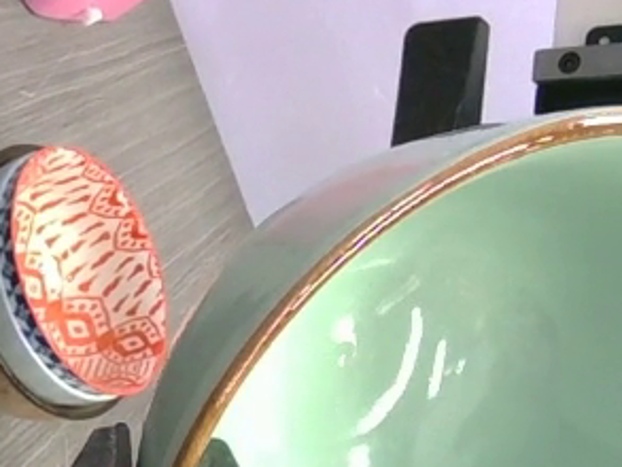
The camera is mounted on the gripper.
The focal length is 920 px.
Point (614, 459) lies at roughly 17.6 cm from the camera.
Of point (15, 102) and point (98, 260), the more remote from the camera is point (15, 102).
Looking through the camera, point (68, 79) is about 59.0 cm away.
Measured point to point, point (15, 102) and point (177, 298) are 18.4 cm apart.
